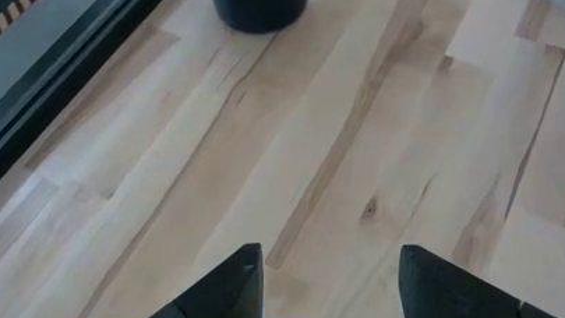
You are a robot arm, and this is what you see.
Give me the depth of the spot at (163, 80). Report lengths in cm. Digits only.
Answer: 40.1
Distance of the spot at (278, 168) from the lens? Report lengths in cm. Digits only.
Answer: 33.9
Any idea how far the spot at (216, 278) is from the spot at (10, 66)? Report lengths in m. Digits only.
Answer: 2.012
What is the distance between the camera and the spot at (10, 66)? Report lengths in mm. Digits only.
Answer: 1769
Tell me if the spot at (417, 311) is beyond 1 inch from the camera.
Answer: yes
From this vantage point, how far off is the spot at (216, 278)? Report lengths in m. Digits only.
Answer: 0.085
